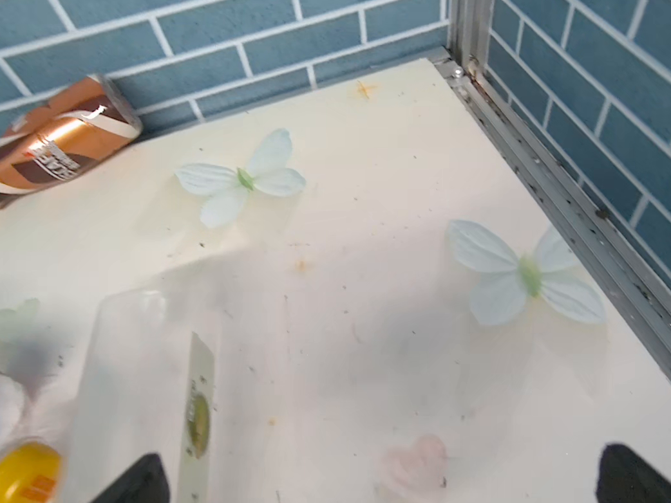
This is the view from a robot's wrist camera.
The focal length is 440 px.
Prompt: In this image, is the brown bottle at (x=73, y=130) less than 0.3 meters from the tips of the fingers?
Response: no

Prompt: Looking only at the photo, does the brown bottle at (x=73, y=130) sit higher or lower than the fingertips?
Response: higher

